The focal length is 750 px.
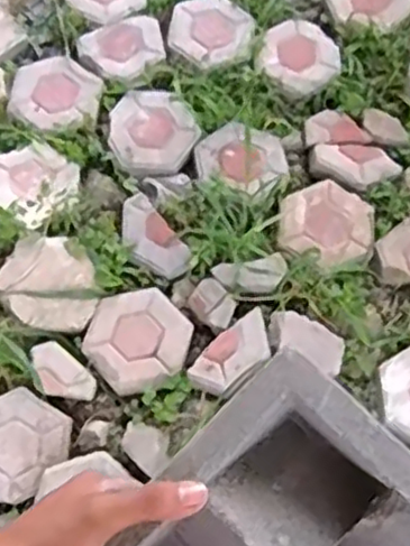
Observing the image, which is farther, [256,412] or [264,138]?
[264,138]

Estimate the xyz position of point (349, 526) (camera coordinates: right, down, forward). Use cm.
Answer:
(8.6, 15.0, 43.6)

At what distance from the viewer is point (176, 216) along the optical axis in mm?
1618

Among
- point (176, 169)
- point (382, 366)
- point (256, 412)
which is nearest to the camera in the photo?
point (256, 412)

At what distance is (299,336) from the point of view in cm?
150.3

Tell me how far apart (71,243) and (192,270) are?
26.0 cm

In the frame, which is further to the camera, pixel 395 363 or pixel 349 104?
pixel 349 104

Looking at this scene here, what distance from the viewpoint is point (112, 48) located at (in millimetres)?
1795

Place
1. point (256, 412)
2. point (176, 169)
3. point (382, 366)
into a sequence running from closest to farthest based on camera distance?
point (256, 412)
point (382, 366)
point (176, 169)

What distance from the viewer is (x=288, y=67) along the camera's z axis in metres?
1.79

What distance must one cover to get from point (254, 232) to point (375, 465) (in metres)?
1.12

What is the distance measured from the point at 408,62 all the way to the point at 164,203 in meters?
0.67

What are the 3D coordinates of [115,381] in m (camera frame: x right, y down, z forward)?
(-0.178, 0.217, 1.479)

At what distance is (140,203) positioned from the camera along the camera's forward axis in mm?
1633

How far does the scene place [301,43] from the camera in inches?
71.76

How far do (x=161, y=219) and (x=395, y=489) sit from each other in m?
1.24

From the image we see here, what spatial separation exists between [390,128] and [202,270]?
556 millimetres

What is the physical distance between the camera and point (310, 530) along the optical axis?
0.43 meters

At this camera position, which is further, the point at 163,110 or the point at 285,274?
the point at 163,110

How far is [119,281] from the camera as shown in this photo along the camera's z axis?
155.5cm

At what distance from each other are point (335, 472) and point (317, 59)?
1.49m

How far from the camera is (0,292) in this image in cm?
150.3

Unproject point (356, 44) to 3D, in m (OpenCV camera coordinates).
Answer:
(0.358, -0.538, 1.812)
